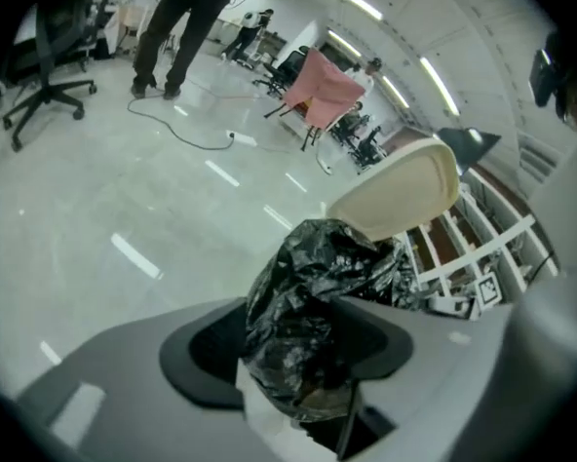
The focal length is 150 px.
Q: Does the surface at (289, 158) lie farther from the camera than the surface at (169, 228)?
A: Yes
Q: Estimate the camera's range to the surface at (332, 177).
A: Estimated at 167.8 centimeters.
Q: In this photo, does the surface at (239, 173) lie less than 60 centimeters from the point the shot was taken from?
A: No
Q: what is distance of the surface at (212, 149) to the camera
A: Somewhere near 68.8 centimeters.
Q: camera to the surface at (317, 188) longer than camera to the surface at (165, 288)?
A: Yes
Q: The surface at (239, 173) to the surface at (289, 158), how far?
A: Close to 62.8 centimeters.
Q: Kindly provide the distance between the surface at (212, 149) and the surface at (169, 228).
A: I'd say 51.5 centimeters.
